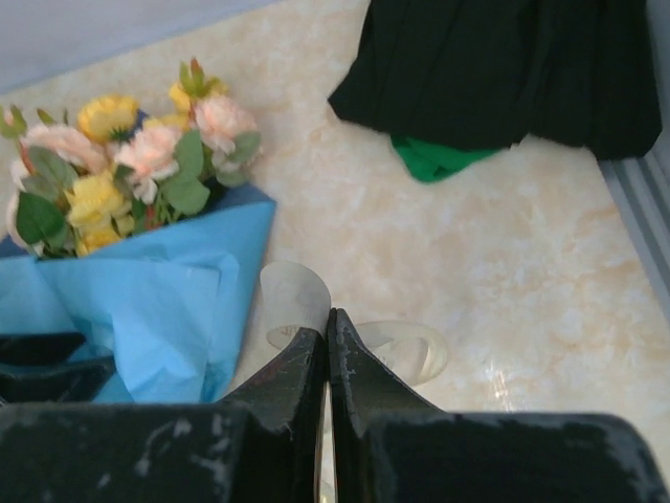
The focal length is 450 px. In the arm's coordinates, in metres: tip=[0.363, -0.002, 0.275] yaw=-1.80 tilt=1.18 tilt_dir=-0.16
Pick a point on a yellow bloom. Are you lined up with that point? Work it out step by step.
Yellow bloom: at (107, 115)
Spot straight below the gripper: (381, 366)
Error right in the picture ≈ -0.236 m
Error up in the picture ≈ 0.217 m
Picture right, in the arm's axes = (cos(yaw), sin(yaw)) = (cos(-1.80), sin(-1.80)) = (-0.227, -0.974)
Picture up, in the arm's axes = (-sin(yaw), cos(yaw)) = (0.974, -0.227)
Move = error right × picture right + error up × picture up = -0.236 × (-0.227, -0.974) + 0.217 × (0.974, -0.227) = (0.265, 0.181) m
Target = tip + move = (0.363, -0.002) + (0.265, 0.181) = (0.628, 0.179) m
Distance to move = √(0.265² + 0.181²) = 0.321 m
Lined up (within 0.02 m)? 0.321 ≥ 0.02, so no
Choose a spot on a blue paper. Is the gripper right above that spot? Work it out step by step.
Blue paper: at (153, 296)
Spot straight below the gripper: (381, 366)
Error right in the picture ≈ -0.184 m
Error up in the picture ≈ 0.055 m
Picture right, in the arm's axes = (cos(yaw), sin(yaw)) = (cos(-1.80), sin(-1.80)) = (-0.227, -0.974)
Picture up, in the arm's axes = (-sin(yaw), cos(yaw)) = (0.974, -0.227)
Move = error right × picture right + error up × picture up = -0.184 × (-0.227, -0.974) + 0.055 × (0.974, -0.227) = (0.095, 0.167) m
Target = tip + move = (0.363, -0.002) + (0.095, 0.167) = (0.458, 0.165) m
Distance to move = √(0.095² + 0.167²) = 0.192 m
Lined up (within 0.02 m)? 0.192 ≥ 0.02, so no
